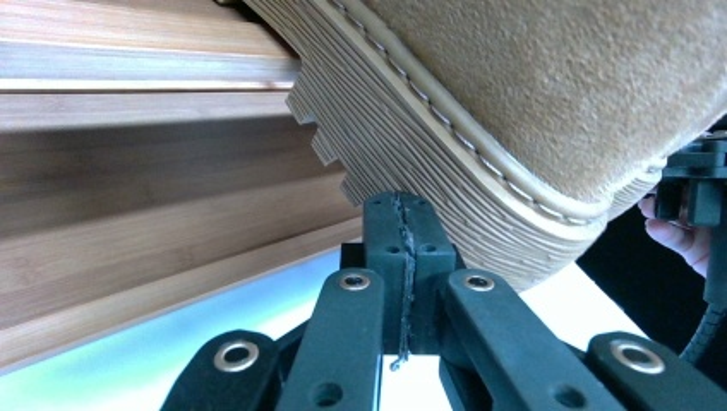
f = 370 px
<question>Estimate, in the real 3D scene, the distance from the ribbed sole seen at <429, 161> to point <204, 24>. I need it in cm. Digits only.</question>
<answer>8.3</answer>
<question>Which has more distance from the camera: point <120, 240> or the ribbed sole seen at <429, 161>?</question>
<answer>point <120, 240></answer>
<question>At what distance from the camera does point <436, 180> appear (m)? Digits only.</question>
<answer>0.118</answer>
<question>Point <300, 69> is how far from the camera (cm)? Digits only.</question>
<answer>14.1</answer>
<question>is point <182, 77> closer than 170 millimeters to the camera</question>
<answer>Yes.</answer>
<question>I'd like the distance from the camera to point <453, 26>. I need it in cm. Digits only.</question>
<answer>11.4</answer>
